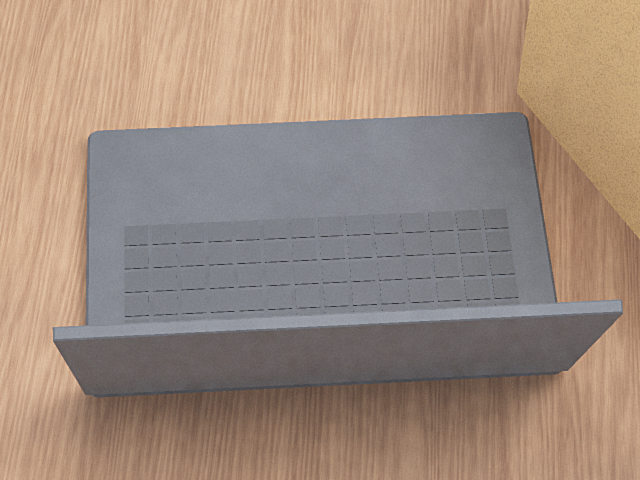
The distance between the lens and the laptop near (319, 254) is 127 centimeters.
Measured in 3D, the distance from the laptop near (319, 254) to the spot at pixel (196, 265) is 8 centimeters.
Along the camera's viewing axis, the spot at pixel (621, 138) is 126 centimeters out.
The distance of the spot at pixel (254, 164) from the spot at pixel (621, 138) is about 26 centimeters.
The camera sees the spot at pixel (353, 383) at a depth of 122 centimeters.
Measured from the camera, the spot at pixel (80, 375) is 114 centimeters away.
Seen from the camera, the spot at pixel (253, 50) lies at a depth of 139 centimeters.
